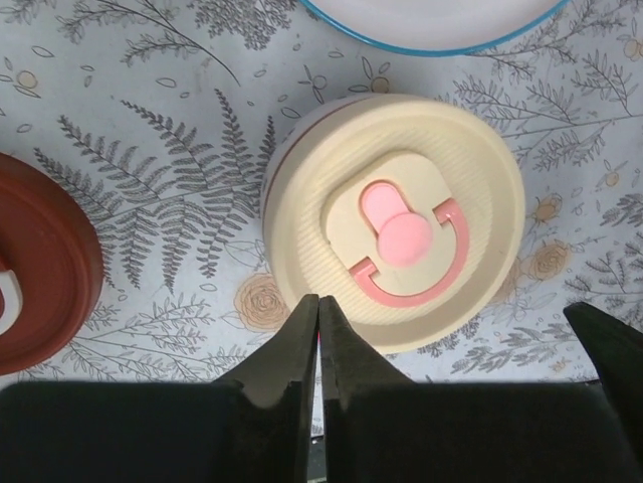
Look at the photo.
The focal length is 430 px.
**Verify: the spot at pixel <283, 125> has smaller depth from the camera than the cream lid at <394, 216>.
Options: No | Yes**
No

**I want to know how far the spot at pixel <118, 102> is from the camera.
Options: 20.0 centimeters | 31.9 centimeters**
20.0 centimeters

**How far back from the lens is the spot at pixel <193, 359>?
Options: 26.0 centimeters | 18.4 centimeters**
26.0 centimeters

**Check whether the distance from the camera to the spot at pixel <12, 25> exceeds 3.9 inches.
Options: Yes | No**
Yes

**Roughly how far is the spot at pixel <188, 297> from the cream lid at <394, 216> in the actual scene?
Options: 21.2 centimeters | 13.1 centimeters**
13.1 centimeters

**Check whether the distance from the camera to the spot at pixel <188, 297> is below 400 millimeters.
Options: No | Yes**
Yes

